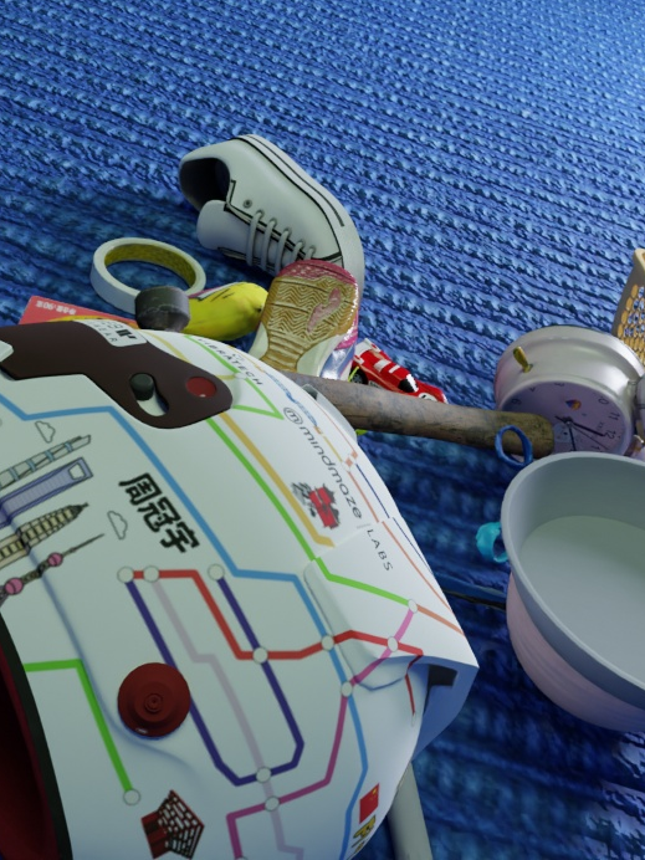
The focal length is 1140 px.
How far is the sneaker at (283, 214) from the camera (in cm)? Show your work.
Edge pixels: (178, 171), (362, 246)
Physical size parallel to the image plane ≈ 17.4 cm
Size in pixels = √((362 - 178)² + (246 - 171)²) = 199 px
Depth = focal length · physical size / size in pixels = 1140 · 17.4 / 199 = 99.7 cm
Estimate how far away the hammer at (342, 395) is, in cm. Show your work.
Edge pixels: (136, 305), (551, 453)
Physical size parallel to the image plane ≈ 29.1 cm
Size in pixels = √((551 - 136)² + (453 - 305)²) = 441 px
Depth = focal length · physical size / size in pixels = 1140 · 29.1 / 441 = 75.2 cm
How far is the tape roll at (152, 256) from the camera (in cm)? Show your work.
Edge pixels: (90, 277), (206, 277)
Physical size parallel to the image plane ≈ 9.6 cm
Size in pixels = 206 - 90 = 116 px
Depth = focal length · physical size / size in pixels = 1140 · 9.6 / 116 = 94.3 cm
